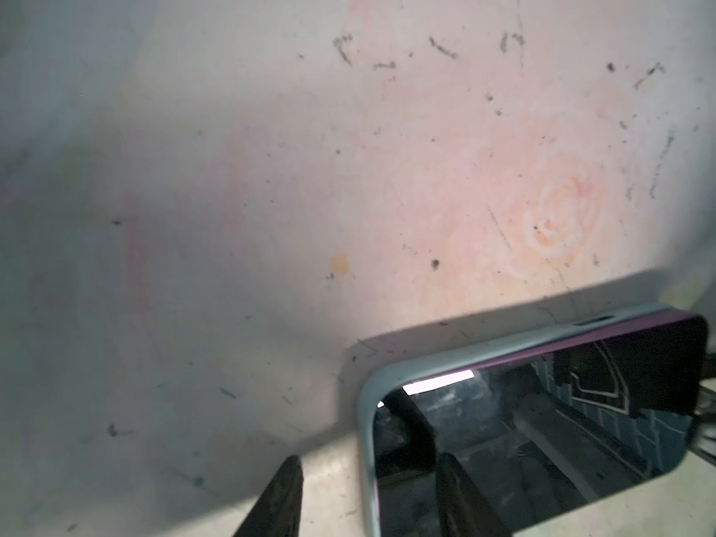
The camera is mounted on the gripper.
How far does the camera sit from point (x=484, y=24)? Roughly is fine.
=> approximately 10 centimetres
I'm checking: point (x=647, y=224) further than 6 centimetres from the camera? True or false?
=> true
Which lies at a shorter distance from the camera: point (x=607, y=305) or point (x=316, y=166)?
=> point (x=316, y=166)
Range to point (x=522, y=307)? Roughly is fine.
=> approximately 11 centimetres
How far away from the viewer does point (x=697, y=43) sit? Roughly is fine.
=> approximately 12 centimetres
How far is point (x=517, y=423) from me, looking through this camera? Roughly is fine.
=> approximately 11 centimetres
Let me check the distance from point (x=697, y=43) to point (x=647, y=224). Roughly is fine.
=> approximately 7 centimetres
